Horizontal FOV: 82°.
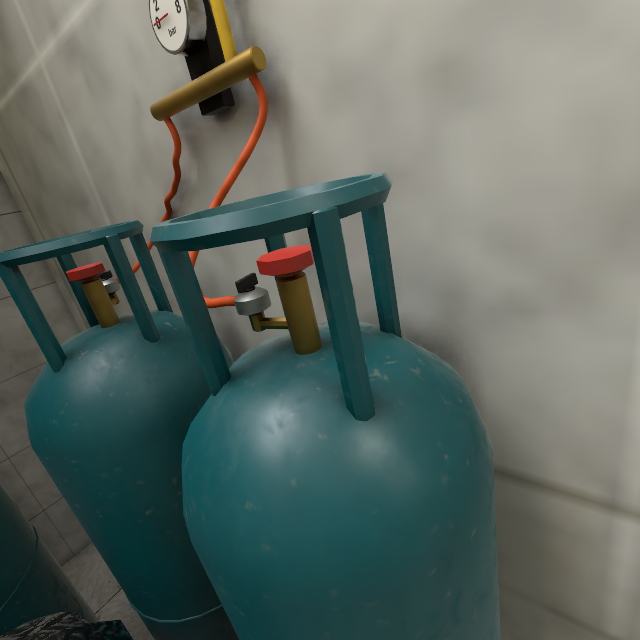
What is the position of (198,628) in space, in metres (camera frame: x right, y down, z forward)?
(-0.237, 0.602, 0.718)

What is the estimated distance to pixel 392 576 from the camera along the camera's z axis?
0.294 metres

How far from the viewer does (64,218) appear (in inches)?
45.56

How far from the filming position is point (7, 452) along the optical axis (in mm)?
1400

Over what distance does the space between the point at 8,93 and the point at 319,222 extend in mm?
1284

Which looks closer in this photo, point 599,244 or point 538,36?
point 538,36

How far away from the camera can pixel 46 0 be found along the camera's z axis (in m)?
0.745

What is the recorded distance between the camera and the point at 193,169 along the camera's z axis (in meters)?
0.694

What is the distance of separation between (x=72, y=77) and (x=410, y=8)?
78.9 cm

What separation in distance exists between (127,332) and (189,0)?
1.616 ft

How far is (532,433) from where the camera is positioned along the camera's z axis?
1.657 ft

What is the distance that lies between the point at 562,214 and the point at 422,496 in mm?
313

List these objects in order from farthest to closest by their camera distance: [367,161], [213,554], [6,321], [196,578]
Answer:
[6,321] → [196,578] → [367,161] → [213,554]

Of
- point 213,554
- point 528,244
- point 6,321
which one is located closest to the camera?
point 213,554

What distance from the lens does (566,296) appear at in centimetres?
41.0

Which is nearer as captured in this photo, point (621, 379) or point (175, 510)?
point (621, 379)

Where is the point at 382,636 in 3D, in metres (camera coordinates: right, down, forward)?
(0.053, 0.269, 0.314)

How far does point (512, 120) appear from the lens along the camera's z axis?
37.2 centimetres

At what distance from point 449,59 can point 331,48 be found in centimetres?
15.0

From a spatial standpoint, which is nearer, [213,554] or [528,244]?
[213,554]

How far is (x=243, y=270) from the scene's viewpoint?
2.402 feet

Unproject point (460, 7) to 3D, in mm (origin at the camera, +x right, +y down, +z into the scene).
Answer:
(137, -305, 359)
